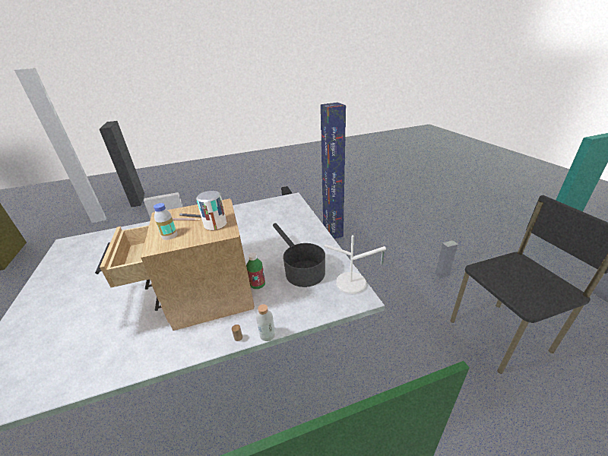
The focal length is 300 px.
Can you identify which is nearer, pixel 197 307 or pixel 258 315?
pixel 258 315

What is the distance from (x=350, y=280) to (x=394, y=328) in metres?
1.02

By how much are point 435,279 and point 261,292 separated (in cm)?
168.7

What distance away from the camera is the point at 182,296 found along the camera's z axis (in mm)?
966

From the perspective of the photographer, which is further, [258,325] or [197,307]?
[197,307]

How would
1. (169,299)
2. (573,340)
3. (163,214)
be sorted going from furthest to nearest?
(573,340) → (169,299) → (163,214)

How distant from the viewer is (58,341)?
39.98 inches

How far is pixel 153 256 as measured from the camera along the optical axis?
86.7 cm

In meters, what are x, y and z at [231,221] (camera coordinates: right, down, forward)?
(-0.244, -0.022, 1.003)

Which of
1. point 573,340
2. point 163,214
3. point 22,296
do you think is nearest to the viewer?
point 163,214

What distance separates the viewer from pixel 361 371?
1.73 metres

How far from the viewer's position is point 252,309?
3.575 ft

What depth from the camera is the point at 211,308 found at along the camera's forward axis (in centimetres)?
102.9

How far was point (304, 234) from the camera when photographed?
1.49 metres

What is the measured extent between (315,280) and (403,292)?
4.305ft

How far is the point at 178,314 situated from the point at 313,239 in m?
0.69

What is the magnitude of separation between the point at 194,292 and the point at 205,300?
0.170ft

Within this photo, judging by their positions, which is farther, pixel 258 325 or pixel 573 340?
pixel 573 340

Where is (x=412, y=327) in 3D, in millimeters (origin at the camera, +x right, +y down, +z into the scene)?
(717, 656, 1971)

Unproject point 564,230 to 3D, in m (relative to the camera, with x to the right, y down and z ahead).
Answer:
(1.364, 0.014, 1.561)

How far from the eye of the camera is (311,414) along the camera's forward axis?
1.55 metres

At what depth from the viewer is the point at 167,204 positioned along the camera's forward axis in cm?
242.2

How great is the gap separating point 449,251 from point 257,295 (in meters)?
1.65
